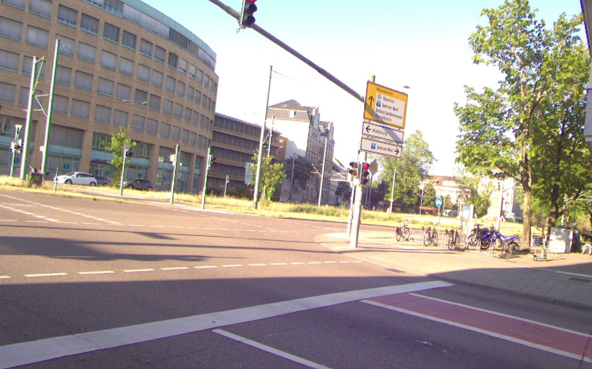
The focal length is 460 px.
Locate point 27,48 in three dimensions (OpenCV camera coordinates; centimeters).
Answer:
(-3085, -1512, 5902)

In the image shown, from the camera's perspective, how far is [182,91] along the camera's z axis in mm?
78619

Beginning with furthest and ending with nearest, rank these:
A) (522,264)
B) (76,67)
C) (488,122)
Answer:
(76,67) → (488,122) → (522,264)

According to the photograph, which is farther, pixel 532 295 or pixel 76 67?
pixel 76 67

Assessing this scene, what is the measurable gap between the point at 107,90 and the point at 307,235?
54.1 meters

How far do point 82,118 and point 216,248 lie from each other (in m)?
58.3

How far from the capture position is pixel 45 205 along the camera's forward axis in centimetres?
1844

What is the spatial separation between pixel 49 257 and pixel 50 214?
309 inches

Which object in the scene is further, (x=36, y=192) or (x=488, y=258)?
(x=36, y=192)

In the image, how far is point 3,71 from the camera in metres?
57.5

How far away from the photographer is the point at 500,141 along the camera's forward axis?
24.4 metres

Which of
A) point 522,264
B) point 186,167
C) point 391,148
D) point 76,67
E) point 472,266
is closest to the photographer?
point 472,266

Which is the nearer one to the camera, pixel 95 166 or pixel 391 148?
pixel 391 148

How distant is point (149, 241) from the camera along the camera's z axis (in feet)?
39.2

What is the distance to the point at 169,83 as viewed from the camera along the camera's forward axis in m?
75.5

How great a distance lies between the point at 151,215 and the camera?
19.9 meters

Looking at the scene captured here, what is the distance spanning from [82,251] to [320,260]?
18.4 ft

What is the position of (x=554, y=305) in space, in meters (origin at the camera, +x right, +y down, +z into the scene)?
(5.94, 2.68, 9.78)

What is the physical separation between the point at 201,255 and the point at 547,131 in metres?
22.8

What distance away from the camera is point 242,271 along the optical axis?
9060 mm

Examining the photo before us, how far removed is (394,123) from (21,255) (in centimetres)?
1275

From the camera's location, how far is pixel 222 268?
29.9ft

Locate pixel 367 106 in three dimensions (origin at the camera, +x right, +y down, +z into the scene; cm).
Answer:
(262, -270, 1658)
